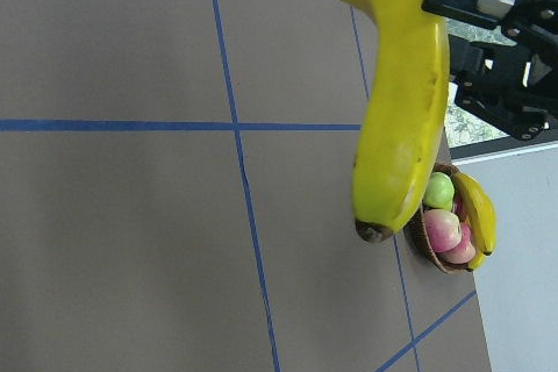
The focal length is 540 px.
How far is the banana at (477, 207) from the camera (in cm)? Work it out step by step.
Physical span ≈ 16.2 cm
Opposite edges: (466, 174), (492, 250)
Apparent span = √((492 − 466)² + (250 − 174)²) = 80 px
Depth = focal length × physical span / apparent span = 540 × 16.2 / 80 = 109.3 cm
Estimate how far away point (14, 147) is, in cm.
44.5
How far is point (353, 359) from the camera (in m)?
0.80
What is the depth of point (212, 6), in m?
0.68
